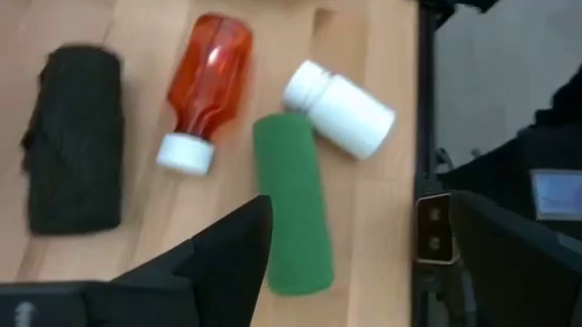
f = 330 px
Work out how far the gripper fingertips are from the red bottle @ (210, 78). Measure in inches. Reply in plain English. The separation between the fingertips and the red bottle @ (210, 78) measures 5.0 inches.
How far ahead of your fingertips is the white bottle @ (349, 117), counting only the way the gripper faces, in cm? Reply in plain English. The approach-axis offset between the TCP and the white bottle @ (349, 117) is 9.5 centimeters.
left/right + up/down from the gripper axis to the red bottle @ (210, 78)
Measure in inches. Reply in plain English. In the gripper's own frame, pointing the fingers straight at the red bottle @ (210, 78) calls for a shift of 3.1 inches left and 1.1 inches up.
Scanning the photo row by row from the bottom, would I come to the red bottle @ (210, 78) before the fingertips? No.
